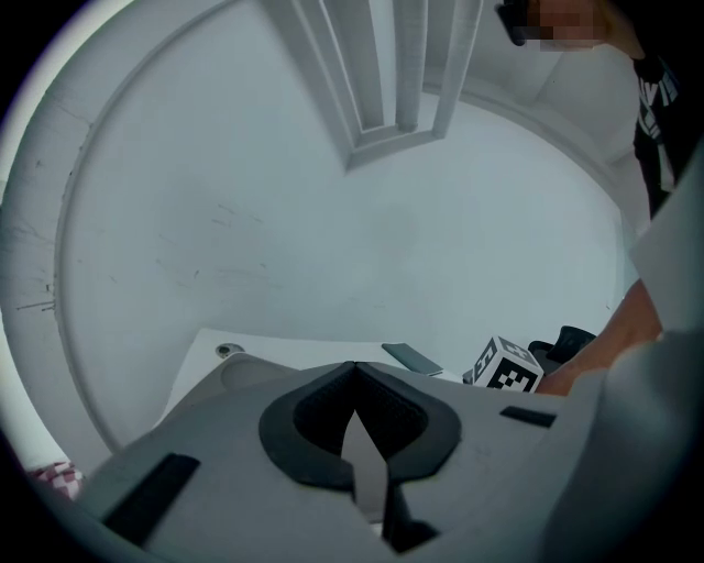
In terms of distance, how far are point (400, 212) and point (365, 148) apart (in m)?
0.498

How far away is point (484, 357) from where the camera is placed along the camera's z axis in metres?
0.170

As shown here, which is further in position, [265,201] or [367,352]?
[367,352]

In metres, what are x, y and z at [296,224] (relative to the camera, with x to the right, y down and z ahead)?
(-0.230, -0.231, 0.641)

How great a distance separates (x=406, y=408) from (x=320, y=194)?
841 millimetres

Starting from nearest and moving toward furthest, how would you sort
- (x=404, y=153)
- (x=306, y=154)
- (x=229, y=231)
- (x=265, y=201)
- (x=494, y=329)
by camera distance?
(x=229, y=231) → (x=265, y=201) → (x=306, y=154) → (x=494, y=329) → (x=404, y=153)

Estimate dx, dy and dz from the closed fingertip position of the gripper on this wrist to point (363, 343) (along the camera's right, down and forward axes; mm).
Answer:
(35, 195, 523)

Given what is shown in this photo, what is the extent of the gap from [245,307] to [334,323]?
0.483m

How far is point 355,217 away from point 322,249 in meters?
0.252

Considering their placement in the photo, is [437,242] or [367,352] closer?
[367,352]

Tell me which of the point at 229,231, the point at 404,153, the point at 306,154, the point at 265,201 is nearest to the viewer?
the point at 229,231

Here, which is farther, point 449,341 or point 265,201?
point 449,341

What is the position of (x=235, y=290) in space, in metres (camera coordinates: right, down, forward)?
(-0.354, 0.030, 0.443)

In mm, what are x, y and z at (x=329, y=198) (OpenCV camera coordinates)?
(-124, -441, 826)

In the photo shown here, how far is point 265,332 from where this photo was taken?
627mm

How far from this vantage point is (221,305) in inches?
15.80

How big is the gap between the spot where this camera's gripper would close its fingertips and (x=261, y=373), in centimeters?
18.1

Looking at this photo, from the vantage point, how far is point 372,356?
0.537m

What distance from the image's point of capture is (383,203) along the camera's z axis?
84.1 centimetres

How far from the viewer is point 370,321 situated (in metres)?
0.839

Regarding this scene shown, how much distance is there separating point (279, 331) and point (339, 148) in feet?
3.191

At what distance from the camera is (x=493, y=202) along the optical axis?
71.2cm

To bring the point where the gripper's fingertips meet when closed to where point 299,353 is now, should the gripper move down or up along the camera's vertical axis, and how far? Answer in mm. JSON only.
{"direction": "down", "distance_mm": 146}

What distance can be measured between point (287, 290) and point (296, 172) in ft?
1.616

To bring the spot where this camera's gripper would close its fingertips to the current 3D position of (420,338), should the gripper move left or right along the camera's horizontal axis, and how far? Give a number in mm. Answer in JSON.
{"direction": "right", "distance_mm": 337}

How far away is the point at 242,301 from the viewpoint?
1.569 feet

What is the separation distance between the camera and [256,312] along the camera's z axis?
21.95 inches
